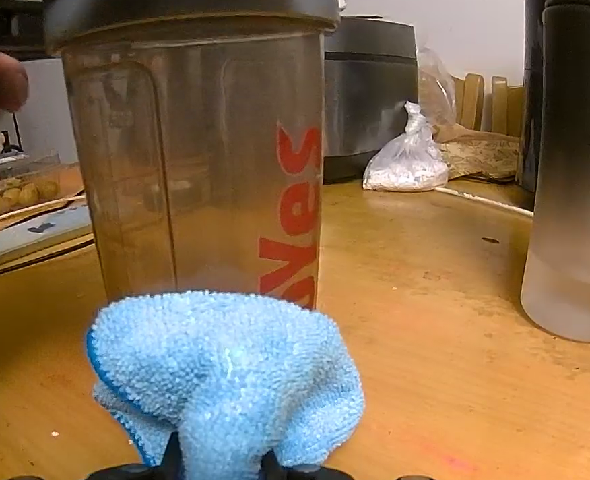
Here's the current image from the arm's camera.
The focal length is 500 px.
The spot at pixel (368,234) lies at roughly 17.0 inches from the camera.
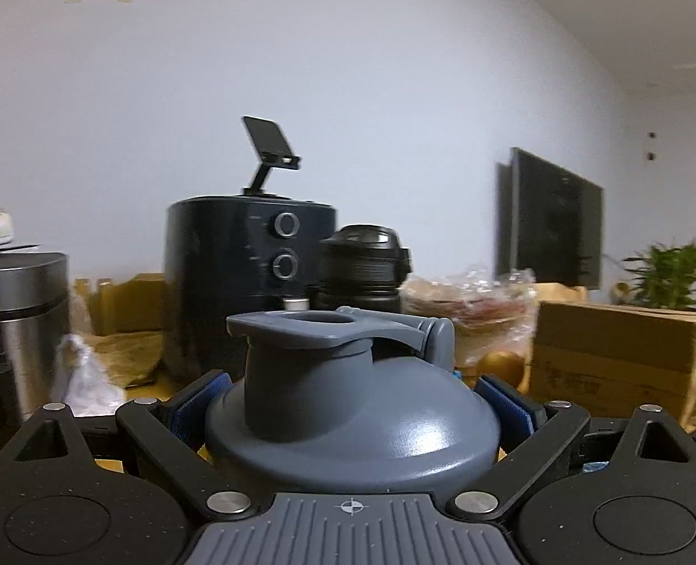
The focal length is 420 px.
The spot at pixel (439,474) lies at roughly 3.2 inches from the camera.
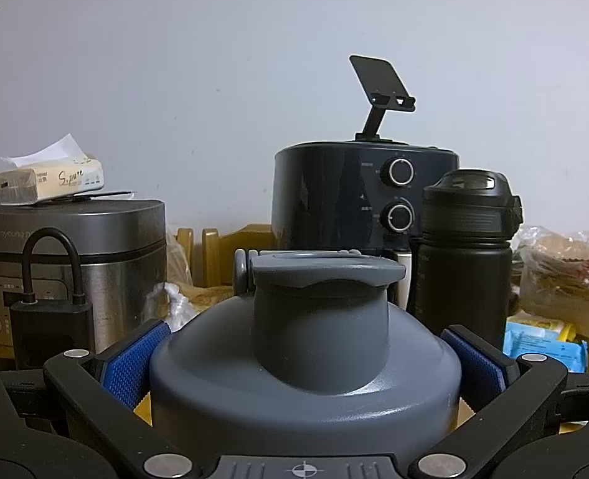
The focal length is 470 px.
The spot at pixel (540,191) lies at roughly 43.3 inches from the camera.
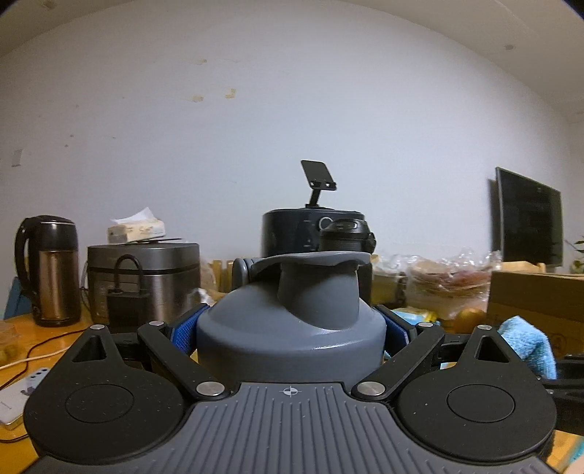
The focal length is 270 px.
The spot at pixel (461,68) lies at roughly 46.3 inches from the camera.
